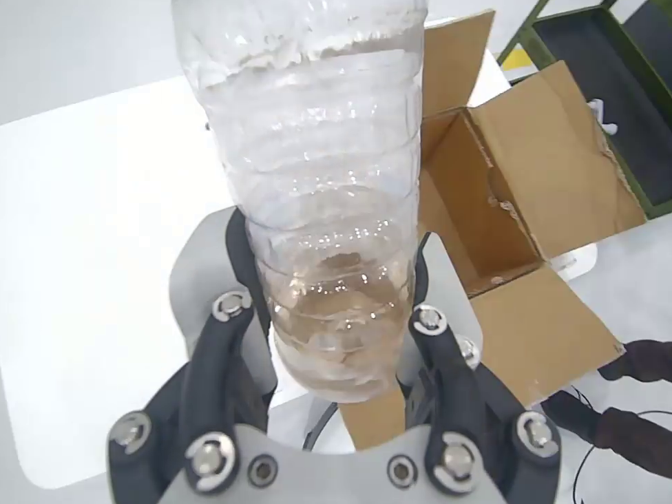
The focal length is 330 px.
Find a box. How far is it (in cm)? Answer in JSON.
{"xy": [521, 179], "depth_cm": 42.3}
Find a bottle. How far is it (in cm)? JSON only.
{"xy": [279, 65], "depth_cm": 7.7}
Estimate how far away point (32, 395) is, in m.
0.443
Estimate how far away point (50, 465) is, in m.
0.423
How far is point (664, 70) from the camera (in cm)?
103.7
